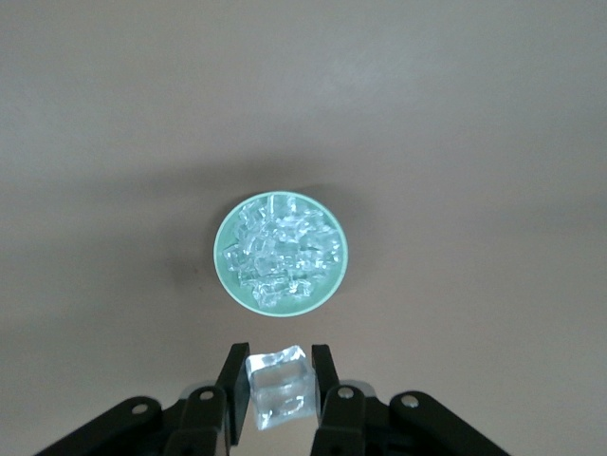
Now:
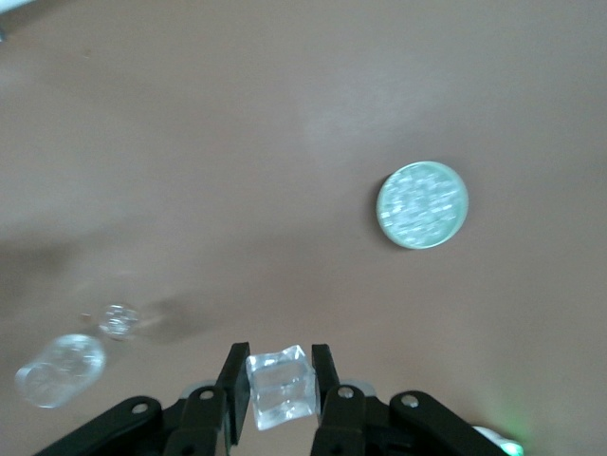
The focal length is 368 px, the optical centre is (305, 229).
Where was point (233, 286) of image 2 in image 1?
[1, 297]
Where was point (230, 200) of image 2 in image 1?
[3, 174]
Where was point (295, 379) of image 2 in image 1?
moved
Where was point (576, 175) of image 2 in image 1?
[515, 254]
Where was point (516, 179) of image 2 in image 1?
[434, 241]
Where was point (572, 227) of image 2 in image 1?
[490, 319]
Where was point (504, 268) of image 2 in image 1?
[388, 351]
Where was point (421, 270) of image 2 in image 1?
[276, 331]
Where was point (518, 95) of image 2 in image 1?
[468, 121]
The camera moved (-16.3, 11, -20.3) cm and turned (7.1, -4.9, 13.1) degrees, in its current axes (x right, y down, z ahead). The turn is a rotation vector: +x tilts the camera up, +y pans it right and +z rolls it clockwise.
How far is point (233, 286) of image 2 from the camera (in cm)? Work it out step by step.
In image 1: (1, 297)
Lens distortion: small
Without the rotation = (1, 297) rotated by (-7.1, 4.9, -13.1) degrees = (67, 403)
Shift in x = 67 - 233 = -166 px
Pixels from centre = 67 - 305 = -238 px
Depth = (focal length * move right - pixels from centre * move ahead) / shift = (368 * (-16.3) - (-238) * (-20.3)) / (-166) = (-5998.4 - 4831.4) / (-166) = -10829.8 / (-166) = 65.2 cm
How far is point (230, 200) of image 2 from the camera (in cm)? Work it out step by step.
In image 1: (3, 174)
Lens distortion: small
Without the rotation = (3, 174) rotated by (-7.1, 4.9, -13.1) degrees = (53, 283)
Shift in x = 53 - 230 = -177 px
Pixels from centre = 53 - 305 = -252 px
Depth = (focal length * move right - pixels from centre * move ahead) / shift = (368 * (-16.3) - (-252) * (-20.3)) / (-177) = (-5998.4 - 5115.6) / (-177) = -11114 / (-177) = 62.8 cm
